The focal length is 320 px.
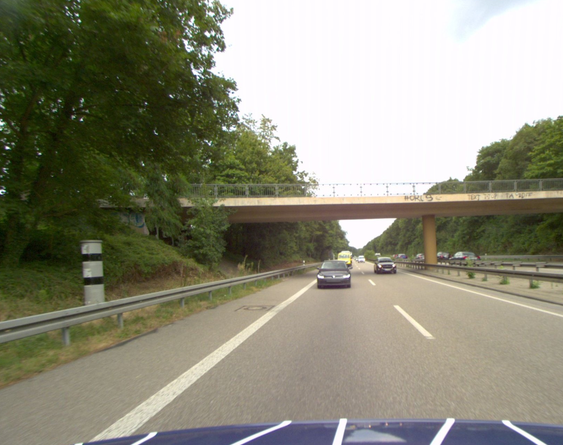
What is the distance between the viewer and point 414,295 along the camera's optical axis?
1052 cm

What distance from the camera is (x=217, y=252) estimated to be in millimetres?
22609

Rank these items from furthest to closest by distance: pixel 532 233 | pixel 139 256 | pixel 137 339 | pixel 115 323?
pixel 532 233 > pixel 139 256 > pixel 115 323 > pixel 137 339

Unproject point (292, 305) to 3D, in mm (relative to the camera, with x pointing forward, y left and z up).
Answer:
(11058, -450, -2929)

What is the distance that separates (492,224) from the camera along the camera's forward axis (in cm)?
4610

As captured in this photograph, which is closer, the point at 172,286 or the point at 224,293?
the point at 224,293

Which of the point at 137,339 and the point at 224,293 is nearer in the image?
the point at 137,339

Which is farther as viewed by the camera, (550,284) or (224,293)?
(224,293)

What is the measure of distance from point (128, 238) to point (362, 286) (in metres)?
11.0

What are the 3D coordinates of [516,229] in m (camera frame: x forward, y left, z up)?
(39.89, -33.66, -0.70)

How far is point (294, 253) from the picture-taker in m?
51.8

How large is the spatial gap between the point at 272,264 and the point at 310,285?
18598mm

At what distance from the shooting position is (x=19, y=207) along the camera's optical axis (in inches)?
418

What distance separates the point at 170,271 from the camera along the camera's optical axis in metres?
17.4

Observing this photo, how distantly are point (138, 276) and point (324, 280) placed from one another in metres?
8.11

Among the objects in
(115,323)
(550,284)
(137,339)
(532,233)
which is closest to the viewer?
(137,339)

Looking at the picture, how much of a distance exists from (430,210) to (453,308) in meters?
19.4

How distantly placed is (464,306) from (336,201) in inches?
641

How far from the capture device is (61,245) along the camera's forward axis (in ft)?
39.2

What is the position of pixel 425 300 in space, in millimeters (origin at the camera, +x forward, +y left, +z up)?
(9255, -4634, -2462)

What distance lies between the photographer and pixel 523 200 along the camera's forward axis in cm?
2365

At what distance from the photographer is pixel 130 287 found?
46.5ft

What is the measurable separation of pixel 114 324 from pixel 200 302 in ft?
12.9
